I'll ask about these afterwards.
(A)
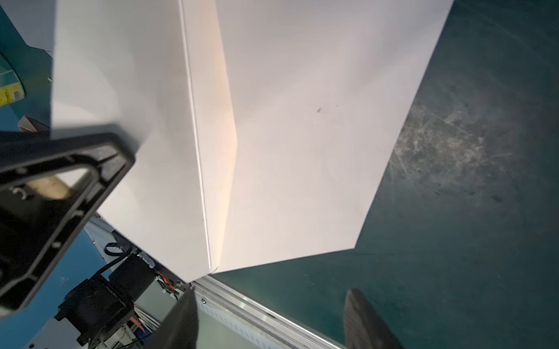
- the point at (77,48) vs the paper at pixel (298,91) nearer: The point at (77,48)
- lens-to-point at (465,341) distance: 225 millimeters
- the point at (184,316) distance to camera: 86 millimeters
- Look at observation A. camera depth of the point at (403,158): 165 millimeters
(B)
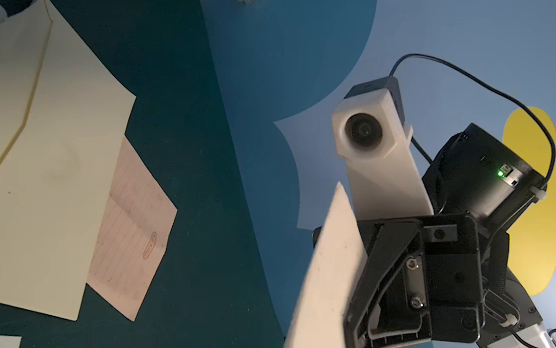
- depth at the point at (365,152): 181 millimeters
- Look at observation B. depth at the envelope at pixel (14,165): 239 millimeters
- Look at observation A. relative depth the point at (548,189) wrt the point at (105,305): -297 millimeters
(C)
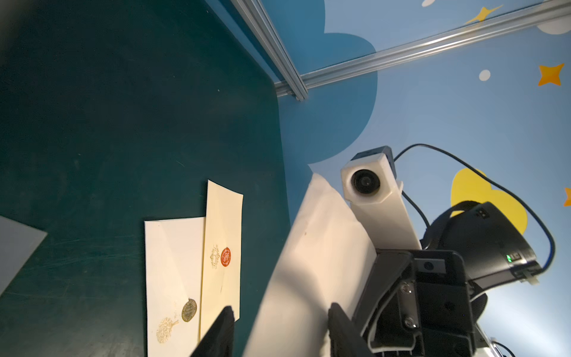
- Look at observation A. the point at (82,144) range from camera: 89 millimeters
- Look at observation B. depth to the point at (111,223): 308 millimeters
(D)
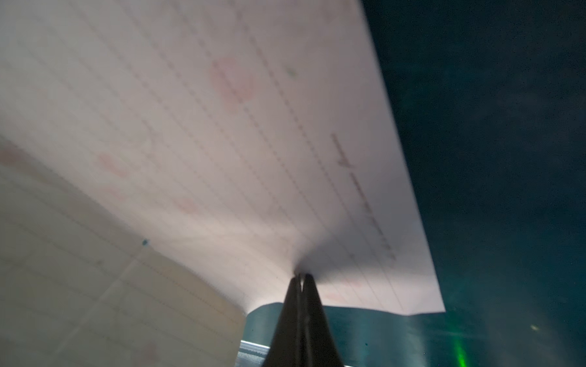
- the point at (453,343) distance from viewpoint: 120 millimeters
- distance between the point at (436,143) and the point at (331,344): 58 millimeters
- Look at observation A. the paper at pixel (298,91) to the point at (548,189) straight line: 128 millimeters
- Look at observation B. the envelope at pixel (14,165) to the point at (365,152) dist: 232 millimeters
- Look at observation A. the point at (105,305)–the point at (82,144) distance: 453 millimeters
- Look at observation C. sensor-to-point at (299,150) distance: 696 millimeters
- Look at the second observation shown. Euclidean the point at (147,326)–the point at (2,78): 222 millimeters
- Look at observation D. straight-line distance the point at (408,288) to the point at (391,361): 139 millimeters
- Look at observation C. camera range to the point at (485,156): 558 millimeters
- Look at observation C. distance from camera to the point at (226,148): 365 millimeters
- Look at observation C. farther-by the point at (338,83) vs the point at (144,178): 430 millimeters
